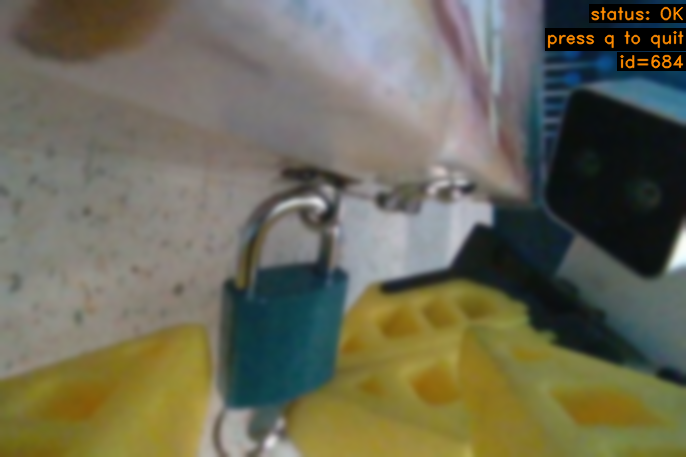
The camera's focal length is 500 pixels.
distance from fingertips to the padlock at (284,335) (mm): 10
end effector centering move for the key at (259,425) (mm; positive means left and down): [16, 27]
